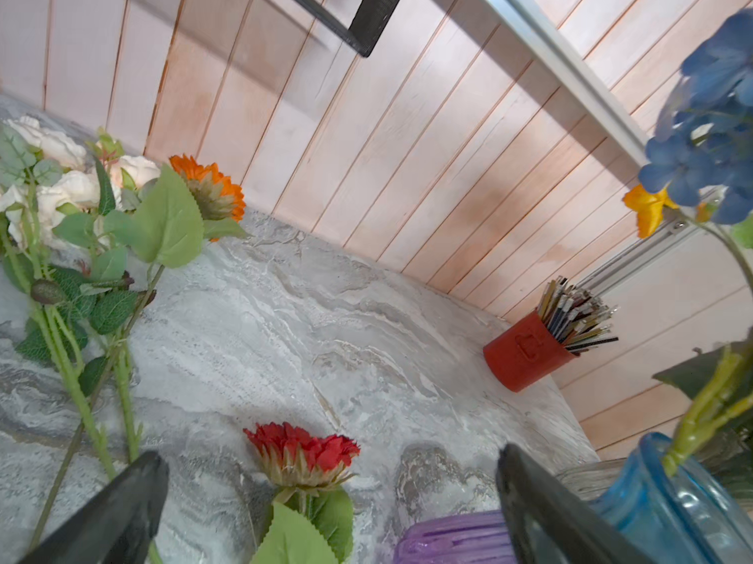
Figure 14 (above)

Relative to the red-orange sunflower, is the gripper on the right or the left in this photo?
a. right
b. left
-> a.
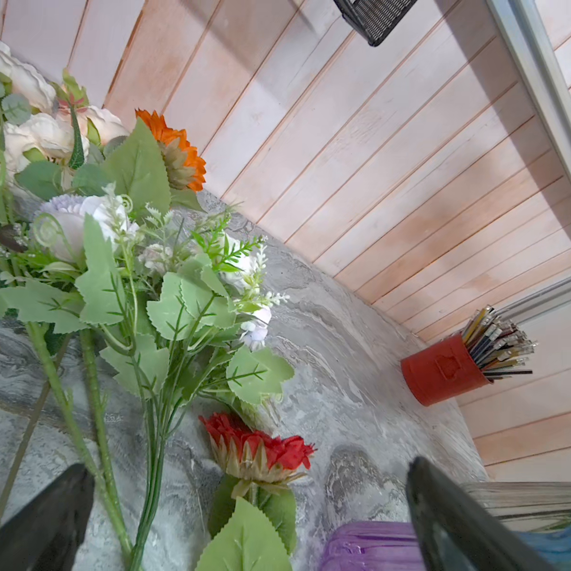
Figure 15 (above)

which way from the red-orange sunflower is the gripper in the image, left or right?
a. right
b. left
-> a.
